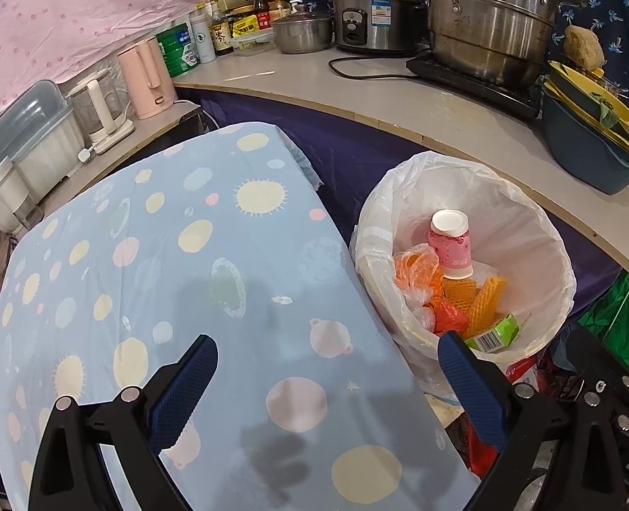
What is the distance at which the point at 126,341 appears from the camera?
0.759 ft

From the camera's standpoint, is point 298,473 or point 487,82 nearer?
point 298,473

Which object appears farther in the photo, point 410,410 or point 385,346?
point 385,346

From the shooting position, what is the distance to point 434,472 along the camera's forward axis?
0.155 m

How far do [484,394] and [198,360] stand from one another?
10.1 cm

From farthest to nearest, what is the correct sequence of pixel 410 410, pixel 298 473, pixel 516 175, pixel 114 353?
pixel 516 175
pixel 114 353
pixel 410 410
pixel 298 473

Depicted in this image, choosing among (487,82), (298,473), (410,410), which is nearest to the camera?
(298,473)

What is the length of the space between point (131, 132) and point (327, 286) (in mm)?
743

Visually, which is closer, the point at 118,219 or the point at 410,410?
the point at 410,410

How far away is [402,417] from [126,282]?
32.0cm

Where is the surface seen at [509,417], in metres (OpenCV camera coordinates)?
(0.056, 0.047, 0.056)

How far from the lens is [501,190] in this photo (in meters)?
0.288

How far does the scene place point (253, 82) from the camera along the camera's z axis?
1.719 feet

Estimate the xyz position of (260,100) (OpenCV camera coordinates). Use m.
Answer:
(-0.138, -0.387, 0.609)

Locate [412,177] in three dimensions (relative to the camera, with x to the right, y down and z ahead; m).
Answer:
(0.111, -0.089, 0.295)

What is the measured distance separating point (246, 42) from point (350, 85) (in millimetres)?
486

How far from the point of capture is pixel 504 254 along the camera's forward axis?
325mm

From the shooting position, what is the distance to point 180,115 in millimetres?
613

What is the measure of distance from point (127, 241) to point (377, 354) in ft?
1.088

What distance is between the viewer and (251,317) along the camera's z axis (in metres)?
0.245

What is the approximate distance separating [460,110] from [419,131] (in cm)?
14.0

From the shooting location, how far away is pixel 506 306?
30.3cm

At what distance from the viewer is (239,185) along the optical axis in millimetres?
348
